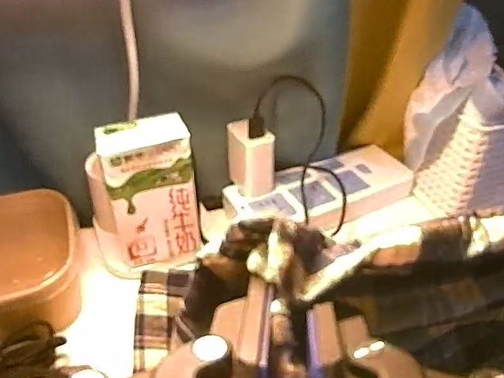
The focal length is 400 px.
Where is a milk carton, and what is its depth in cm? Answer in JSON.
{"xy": [146, 155], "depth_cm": 25.5}
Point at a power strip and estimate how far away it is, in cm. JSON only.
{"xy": [375, 180], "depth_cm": 38.7}
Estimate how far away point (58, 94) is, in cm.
26.5
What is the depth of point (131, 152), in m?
0.249
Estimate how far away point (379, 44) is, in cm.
33.8
